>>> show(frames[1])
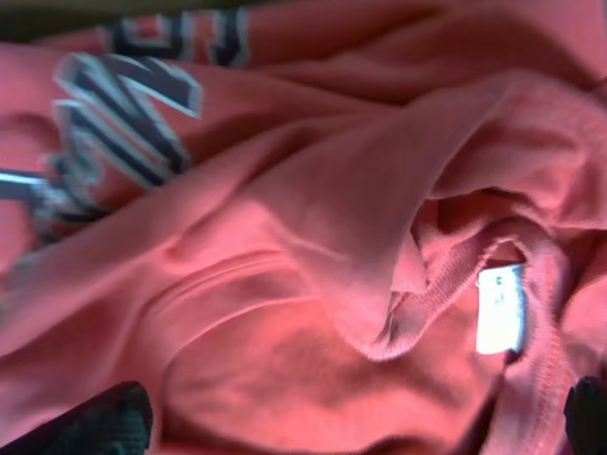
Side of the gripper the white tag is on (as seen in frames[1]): right
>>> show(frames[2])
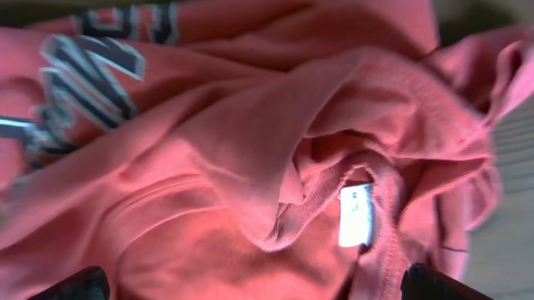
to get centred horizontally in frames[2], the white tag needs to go left.
